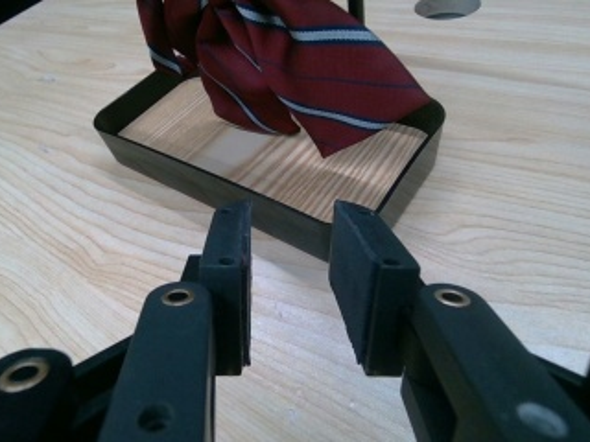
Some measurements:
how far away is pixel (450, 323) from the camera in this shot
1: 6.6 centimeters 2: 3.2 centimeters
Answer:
1: 6.6 centimeters
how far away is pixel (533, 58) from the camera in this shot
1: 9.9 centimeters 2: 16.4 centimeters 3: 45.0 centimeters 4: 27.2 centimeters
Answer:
4: 27.2 centimeters
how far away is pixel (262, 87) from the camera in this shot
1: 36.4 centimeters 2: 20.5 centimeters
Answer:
2: 20.5 centimeters
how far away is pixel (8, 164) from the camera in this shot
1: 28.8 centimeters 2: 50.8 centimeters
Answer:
1: 28.8 centimeters
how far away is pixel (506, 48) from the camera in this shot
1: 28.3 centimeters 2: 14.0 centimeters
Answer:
1: 28.3 centimeters
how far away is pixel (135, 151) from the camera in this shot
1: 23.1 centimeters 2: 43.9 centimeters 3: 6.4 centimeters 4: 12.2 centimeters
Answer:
1: 23.1 centimeters
